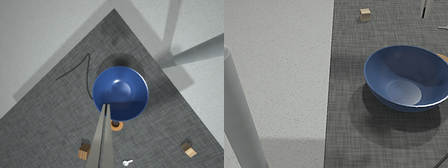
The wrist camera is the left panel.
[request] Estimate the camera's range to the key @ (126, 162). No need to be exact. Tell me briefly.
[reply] In camera coordinates, the key @ (126, 162) has a depth of 15 in.
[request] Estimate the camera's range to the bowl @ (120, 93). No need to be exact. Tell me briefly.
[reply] In camera coordinates, the bowl @ (120, 93) has a depth of 14 in.
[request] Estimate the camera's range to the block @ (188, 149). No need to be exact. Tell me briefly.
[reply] In camera coordinates, the block @ (188, 149) has a depth of 12 in.
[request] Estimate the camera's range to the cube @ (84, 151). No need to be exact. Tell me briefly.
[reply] In camera coordinates, the cube @ (84, 151) has a depth of 15 in.
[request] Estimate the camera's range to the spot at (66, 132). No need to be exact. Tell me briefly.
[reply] In camera coordinates, the spot at (66, 132) has a depth of 17 in.
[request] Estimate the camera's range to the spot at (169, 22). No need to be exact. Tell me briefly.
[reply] In camera coordinates, the spot at (169, 22) has a depth of 43 in.
